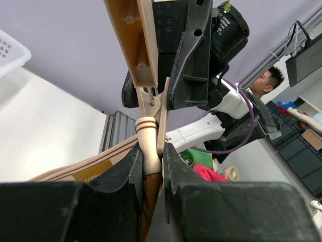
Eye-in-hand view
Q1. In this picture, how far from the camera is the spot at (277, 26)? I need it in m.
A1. I'd estimate 0.625 m.

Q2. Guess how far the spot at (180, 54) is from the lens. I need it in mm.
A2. The camera is 162 mm from the spot at (180, 54).

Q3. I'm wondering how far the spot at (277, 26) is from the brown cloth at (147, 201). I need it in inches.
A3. Approximately 28.8 in.

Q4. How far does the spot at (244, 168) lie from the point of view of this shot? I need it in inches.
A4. I'd estimate 89.7 in.

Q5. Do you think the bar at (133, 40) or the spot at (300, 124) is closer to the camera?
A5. The bar at (133, 40), it seems.

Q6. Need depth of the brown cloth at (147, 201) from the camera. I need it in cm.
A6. 11.3 cm from the camera.

